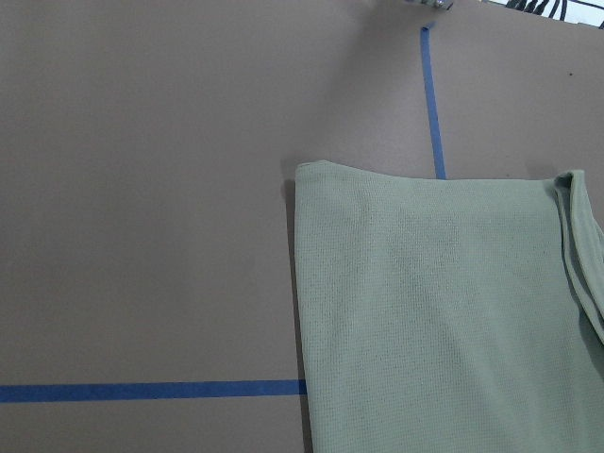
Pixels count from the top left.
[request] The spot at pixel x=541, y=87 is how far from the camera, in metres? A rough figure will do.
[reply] 0.47 m
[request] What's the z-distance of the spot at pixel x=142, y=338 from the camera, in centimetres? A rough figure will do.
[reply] 29 cm
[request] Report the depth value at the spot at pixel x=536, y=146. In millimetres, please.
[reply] 445 mm
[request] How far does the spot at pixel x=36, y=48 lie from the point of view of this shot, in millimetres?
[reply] 336 mm
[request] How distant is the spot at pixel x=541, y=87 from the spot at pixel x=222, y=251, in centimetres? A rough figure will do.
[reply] 39 cm
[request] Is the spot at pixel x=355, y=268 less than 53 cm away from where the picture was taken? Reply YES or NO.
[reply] YES
